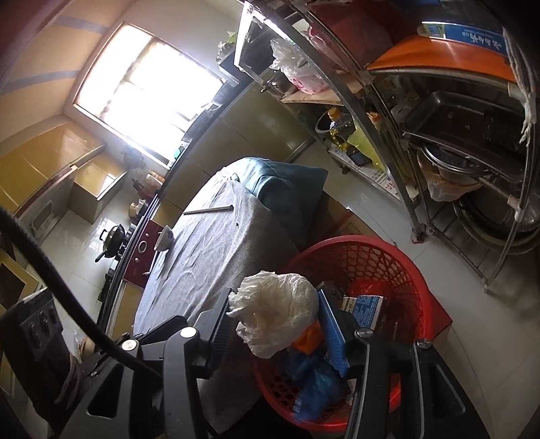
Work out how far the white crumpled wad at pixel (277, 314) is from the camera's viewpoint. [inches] 4.4 inches
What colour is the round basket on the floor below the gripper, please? Red
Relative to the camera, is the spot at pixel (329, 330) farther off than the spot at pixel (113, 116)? no
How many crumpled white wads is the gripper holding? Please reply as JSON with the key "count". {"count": 1}
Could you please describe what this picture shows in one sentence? A gripper holds a crumpled, pale wad above a round basket of assorted items in a cluttered kitchen, with a cloth-covered surface on one side and a metal rack on the other.
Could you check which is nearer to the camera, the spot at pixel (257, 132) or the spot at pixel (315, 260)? the spot at pixel (315, 260)
